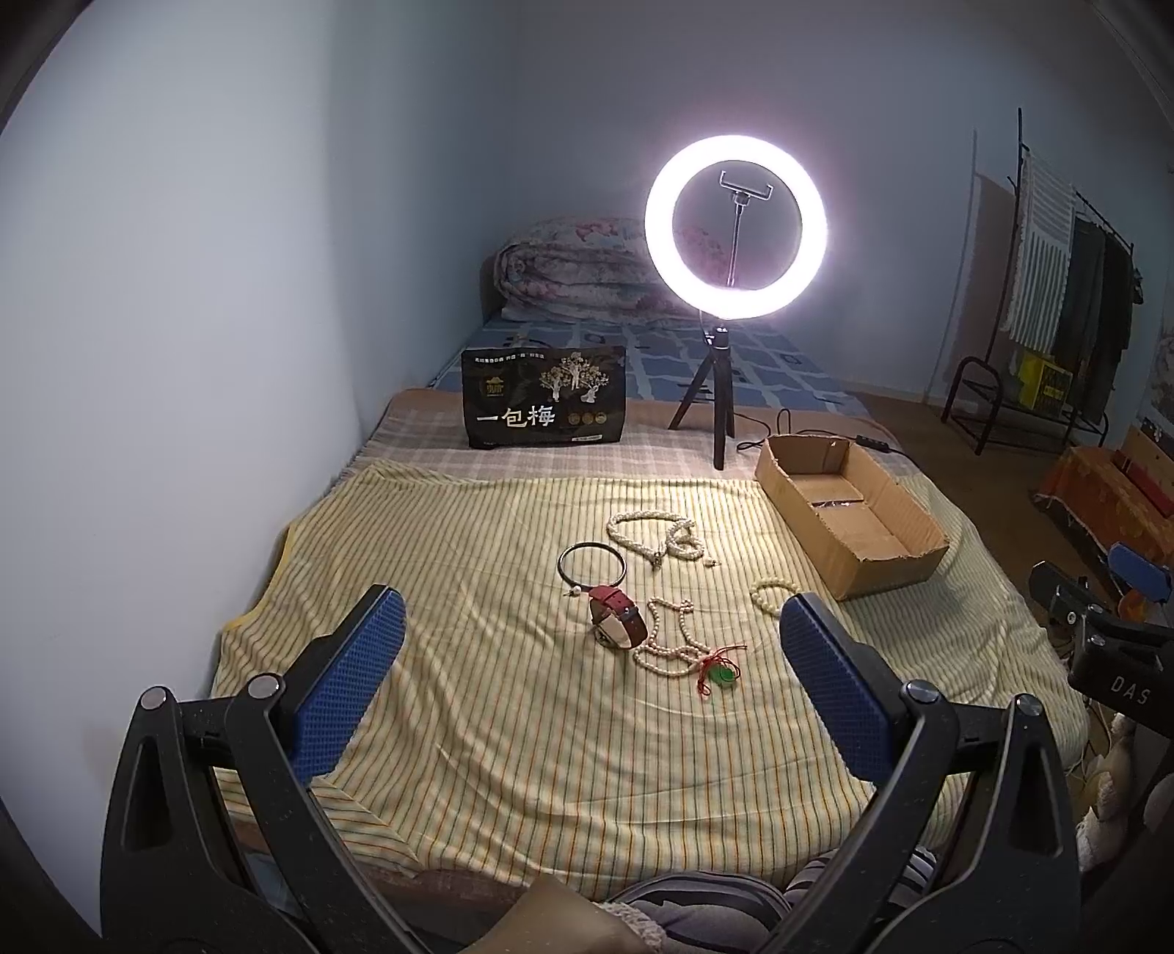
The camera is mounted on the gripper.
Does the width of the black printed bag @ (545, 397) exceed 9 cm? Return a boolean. True
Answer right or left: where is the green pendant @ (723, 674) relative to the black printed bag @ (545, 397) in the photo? Right.
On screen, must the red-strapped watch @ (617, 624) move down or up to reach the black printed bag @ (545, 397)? Up.
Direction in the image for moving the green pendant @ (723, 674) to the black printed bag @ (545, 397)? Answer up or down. Up.
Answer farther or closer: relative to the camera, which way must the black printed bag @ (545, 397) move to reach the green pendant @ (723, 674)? Closer.
